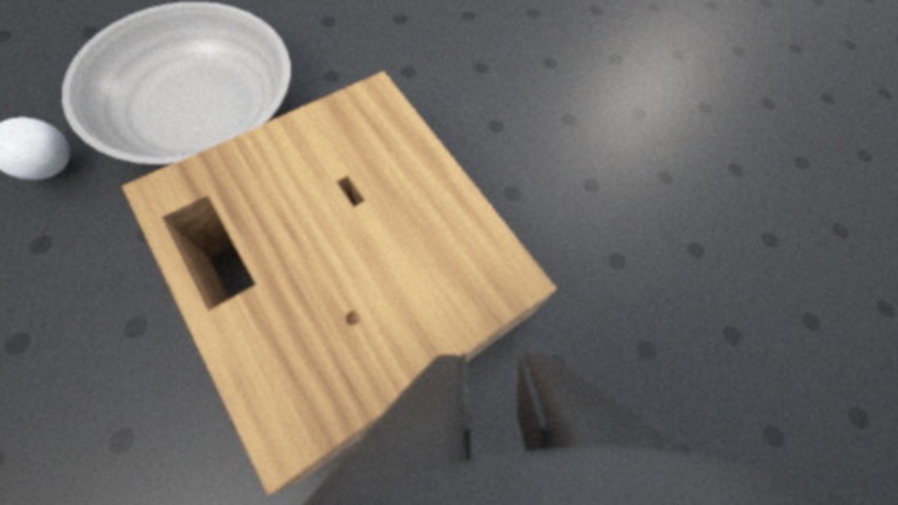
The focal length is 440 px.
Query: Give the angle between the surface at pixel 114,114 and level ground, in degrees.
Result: 43 degrees
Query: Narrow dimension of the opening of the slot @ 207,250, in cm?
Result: 1.7 cm
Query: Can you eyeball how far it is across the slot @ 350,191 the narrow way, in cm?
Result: 0.5 cm
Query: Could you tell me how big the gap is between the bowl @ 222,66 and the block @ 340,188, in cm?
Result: 1.0 cm
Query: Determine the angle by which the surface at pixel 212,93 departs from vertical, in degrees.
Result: 90 degrees
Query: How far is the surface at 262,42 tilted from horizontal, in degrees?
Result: 57 degrees
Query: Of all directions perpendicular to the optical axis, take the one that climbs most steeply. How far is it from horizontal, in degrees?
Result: 22 degrees
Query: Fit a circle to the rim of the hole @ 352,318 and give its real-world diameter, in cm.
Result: 0.5 cm
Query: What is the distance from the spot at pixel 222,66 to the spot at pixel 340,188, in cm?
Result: 12.2 cm
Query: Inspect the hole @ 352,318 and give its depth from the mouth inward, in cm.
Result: 0.3 cm
